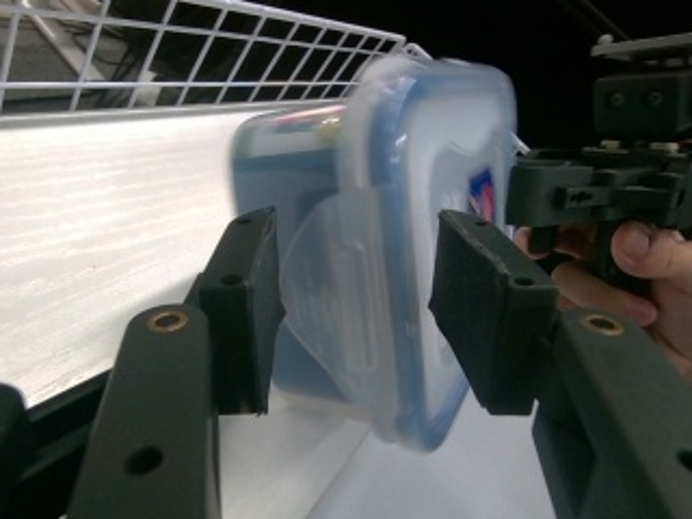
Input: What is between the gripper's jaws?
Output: A clear plastic container with a lid
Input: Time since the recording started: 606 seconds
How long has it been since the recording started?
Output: It has been 606 seconds since the recording started.
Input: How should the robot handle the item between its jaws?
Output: Grip the sides firmly without crushing it
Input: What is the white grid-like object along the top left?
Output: A wire basket or rack
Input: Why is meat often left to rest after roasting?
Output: So it keeps its juices when cut
Input: I need to know which is nearer the camera, the spot at <225, 301> or the spot at <388, 217>.
Output: the spot at <225, 301>
